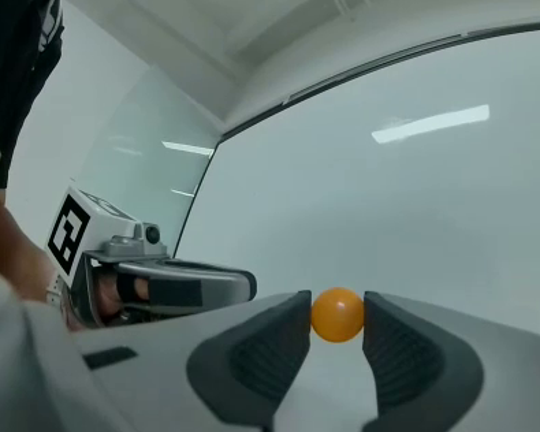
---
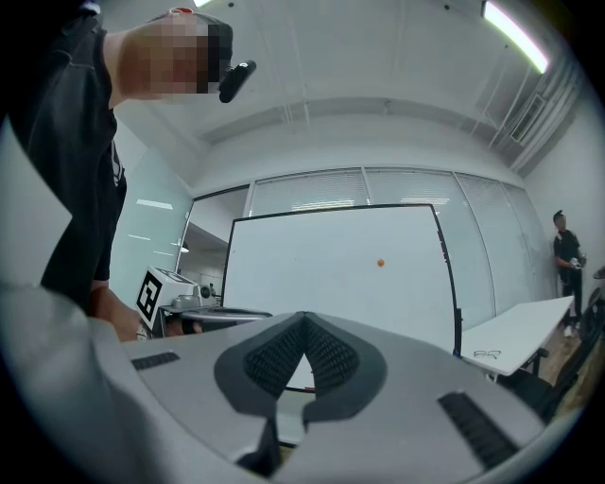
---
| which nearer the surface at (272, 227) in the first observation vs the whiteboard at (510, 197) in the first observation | The whiteboard at (510, 197) in the first observation. |
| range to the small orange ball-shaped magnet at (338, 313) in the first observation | 10 cm. |
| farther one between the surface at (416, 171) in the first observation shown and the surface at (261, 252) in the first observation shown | The surface at (261, 252) in the first observation shown. |
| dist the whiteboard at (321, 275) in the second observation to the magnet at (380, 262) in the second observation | 28 cm. |
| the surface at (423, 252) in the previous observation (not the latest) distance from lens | 17 cm. |
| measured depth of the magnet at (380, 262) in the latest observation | 62 cm. |
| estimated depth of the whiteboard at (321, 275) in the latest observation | 65 cm. |
